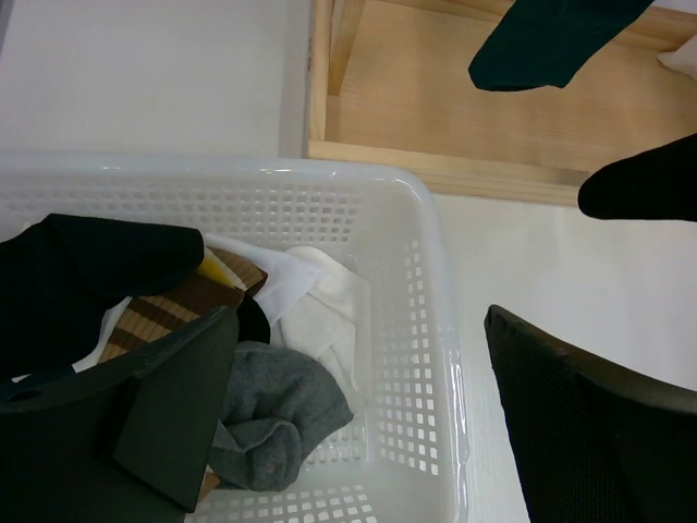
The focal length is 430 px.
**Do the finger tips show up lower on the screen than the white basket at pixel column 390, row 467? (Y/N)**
N

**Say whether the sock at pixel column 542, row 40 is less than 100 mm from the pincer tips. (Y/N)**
N

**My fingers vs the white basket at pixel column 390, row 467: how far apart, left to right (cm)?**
Right by 2.7 cm

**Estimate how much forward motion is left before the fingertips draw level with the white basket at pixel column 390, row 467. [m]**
0.007 m

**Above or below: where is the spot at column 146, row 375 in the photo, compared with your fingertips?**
Below

